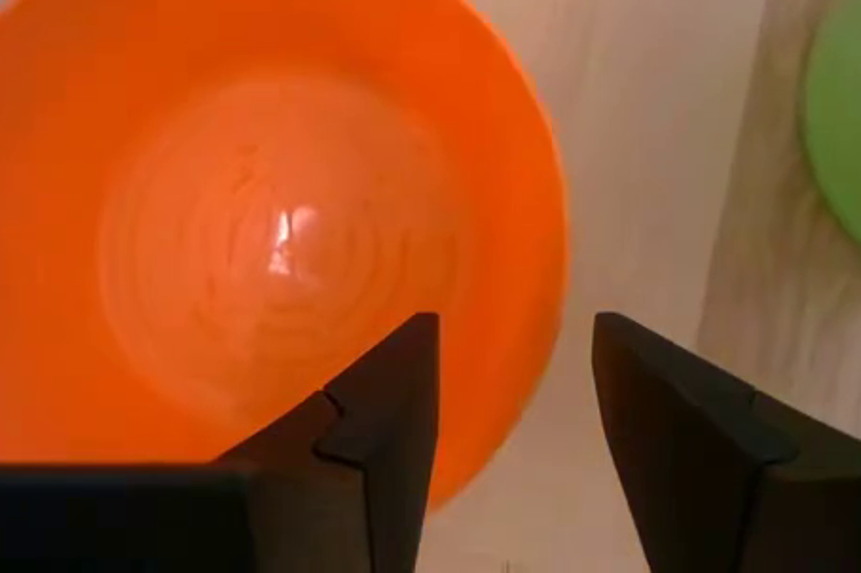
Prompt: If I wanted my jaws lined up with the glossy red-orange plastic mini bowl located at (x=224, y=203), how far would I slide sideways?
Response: Left 0.07 m.

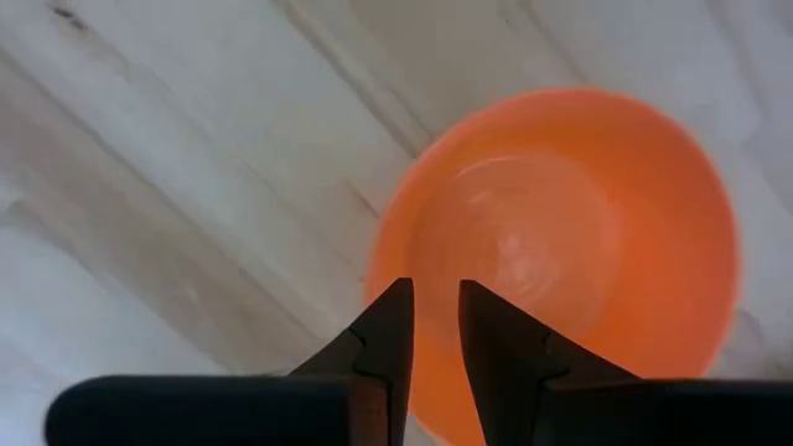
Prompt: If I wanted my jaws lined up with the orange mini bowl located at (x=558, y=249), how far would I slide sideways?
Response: Right 0.05 m.

